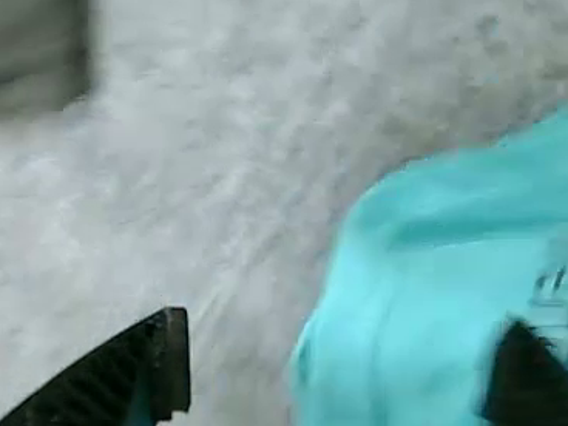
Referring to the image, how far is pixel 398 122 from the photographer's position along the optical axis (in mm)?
221

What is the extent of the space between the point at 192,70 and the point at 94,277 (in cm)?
7.6

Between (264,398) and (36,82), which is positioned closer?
(36,82)

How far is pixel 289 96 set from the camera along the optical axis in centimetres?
21.6

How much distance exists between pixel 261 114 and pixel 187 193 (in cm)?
3.5

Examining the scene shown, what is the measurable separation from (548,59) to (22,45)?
152mm

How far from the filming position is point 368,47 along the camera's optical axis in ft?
0.70

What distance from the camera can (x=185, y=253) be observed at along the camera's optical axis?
0.23m

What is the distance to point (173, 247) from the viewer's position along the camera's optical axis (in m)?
0.23

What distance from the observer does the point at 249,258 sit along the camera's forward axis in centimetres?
23.3

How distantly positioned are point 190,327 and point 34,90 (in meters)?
0.10

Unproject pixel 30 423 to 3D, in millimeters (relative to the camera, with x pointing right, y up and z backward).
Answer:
(-35, -29, -95)

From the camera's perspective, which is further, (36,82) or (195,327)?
(195,327)

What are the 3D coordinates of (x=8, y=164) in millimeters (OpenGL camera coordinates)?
(-87, 15, -215)

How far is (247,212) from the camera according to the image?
22.8 cm

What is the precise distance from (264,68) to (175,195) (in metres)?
0.05

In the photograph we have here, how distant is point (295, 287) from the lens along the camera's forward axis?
236mm

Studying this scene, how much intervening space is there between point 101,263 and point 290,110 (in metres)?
0.08

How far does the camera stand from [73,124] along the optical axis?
214 millimetres

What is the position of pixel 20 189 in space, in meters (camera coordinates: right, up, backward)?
(-0.084, 0.008, -0.219)
